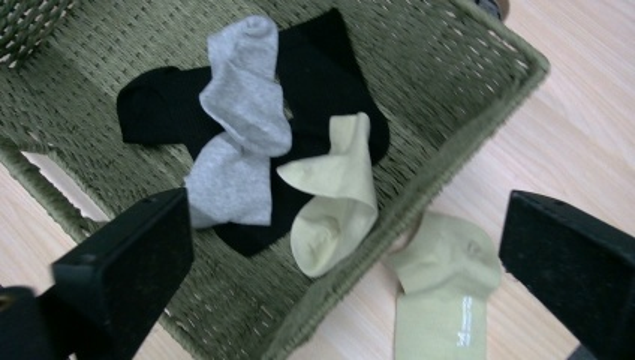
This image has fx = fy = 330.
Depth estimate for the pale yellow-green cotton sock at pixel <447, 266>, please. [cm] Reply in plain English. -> From the viewpoint of this photo, the pale yellow-green cotton sock at pixel <447, 266> is 27.1 centimetres away.
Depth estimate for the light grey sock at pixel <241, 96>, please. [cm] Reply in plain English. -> From the viewpoint of this photo, the light grey sock at pixel <241, 96> is 28.3 centimetres away.
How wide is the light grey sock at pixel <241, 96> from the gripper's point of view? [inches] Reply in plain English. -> In reality, the light grey sock at pixel <241, 96> is 2.8 inches wide.
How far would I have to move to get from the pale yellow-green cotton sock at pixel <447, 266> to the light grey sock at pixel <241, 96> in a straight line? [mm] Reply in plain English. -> Going straight from the pale yellow-green cotton sock at pixel <447, 266> to the light grey sock at pixel <241, 96> covers 226 millimetres.
